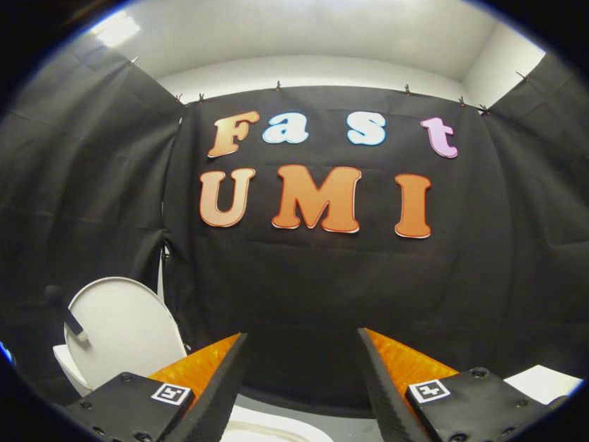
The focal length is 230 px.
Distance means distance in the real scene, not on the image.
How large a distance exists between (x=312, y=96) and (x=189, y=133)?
0.810m

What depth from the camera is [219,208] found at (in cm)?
115.3

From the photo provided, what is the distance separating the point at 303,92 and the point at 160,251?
4.446ft

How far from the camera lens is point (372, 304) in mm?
865

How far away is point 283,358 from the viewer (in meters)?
0.928

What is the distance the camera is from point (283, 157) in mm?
1096

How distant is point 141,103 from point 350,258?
1517 millimetres

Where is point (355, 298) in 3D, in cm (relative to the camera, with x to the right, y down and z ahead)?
(25.2, 36.4, 88.9)

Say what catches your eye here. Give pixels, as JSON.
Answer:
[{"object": "short dark handle", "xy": [67, 312]}, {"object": "white toilet lid", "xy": [126, 332]}]

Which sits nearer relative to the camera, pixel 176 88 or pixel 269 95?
pixel 269 95

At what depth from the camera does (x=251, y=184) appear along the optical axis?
1.110 meters

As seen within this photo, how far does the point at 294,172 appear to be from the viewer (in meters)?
1.056

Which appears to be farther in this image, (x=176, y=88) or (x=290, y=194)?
(x=176, y=88)

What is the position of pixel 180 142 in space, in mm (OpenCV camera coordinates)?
(-734, -598, 1297)

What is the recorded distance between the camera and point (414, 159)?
93.5 centimetres

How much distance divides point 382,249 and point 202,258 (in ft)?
2.916

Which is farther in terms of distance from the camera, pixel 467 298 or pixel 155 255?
pixel 155 255

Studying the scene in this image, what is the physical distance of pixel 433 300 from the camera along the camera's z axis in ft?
2.613
